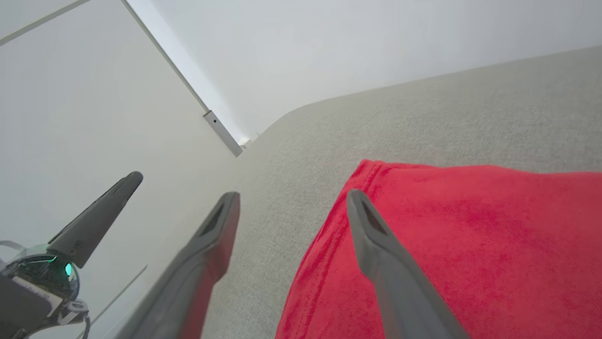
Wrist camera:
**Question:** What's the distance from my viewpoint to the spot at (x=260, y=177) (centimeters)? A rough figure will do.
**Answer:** It's roughly 47 cm from the lens.

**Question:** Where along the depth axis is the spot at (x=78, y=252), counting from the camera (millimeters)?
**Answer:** I'd estimate 190 mm.

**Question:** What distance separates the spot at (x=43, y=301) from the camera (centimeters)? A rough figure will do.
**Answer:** Estimated at 16 cm.

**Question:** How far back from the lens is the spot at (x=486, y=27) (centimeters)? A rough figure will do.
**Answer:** I'd say 47 cm.

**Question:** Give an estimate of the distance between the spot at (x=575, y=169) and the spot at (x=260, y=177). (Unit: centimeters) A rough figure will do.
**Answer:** 39 cm

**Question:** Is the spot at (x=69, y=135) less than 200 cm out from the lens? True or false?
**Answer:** true

